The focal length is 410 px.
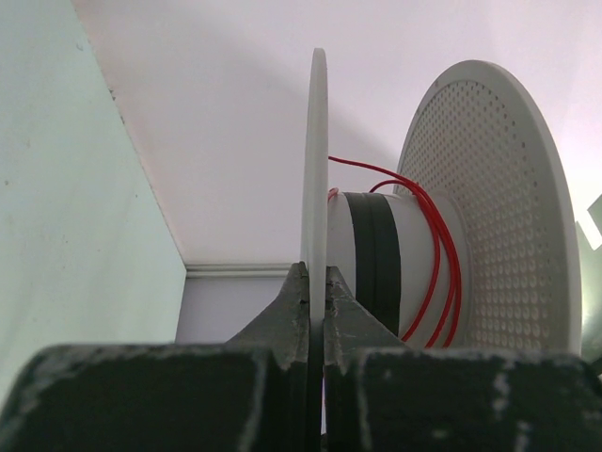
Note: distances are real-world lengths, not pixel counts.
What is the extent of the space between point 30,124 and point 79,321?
0.234 metres

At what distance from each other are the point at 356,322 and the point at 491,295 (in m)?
0.071

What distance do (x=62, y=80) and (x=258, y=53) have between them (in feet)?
0.818

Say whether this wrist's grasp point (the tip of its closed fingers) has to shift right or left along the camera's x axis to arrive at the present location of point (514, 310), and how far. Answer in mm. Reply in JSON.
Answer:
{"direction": "right", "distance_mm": 60}

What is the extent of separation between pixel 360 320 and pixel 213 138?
65.7cm

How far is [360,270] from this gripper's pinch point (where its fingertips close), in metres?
0.023

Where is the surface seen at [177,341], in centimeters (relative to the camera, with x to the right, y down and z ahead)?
(-28.5, 26.7, 95.2)

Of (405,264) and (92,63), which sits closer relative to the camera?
(405,264)

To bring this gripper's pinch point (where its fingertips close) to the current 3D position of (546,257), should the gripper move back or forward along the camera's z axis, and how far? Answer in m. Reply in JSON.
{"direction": "back", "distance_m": 0.042}

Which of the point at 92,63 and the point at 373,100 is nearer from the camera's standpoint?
the point at 92,63

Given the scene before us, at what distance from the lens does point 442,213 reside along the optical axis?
6.92 inches

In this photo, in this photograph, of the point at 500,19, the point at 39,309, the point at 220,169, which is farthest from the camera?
the point at 220,169

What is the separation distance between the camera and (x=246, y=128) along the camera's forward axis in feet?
2.261

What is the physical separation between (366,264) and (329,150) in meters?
0.584

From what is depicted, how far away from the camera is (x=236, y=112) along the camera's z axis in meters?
0.663

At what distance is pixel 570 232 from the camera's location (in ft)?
0.331

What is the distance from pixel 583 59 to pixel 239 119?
1.753 feet

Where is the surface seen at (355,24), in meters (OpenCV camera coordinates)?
(0.074, -0.273, 0.546)

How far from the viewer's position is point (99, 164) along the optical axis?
1.846 feet

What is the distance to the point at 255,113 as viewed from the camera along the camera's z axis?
66.3 centimetres

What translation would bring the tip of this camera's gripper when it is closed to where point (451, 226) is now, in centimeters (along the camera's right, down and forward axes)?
(5.7, -1.9, 1.9)

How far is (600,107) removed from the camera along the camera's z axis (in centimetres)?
64.1

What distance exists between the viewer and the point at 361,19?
1.770 ft

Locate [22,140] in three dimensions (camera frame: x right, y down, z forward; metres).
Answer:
(-0.271, -0.083, 0.407)

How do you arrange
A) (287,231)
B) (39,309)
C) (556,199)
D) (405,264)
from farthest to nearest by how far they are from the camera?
(287,231) > (39,309) > (405,264) > (556,199)

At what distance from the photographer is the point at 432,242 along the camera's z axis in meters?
0.169

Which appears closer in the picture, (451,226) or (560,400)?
(560,400)
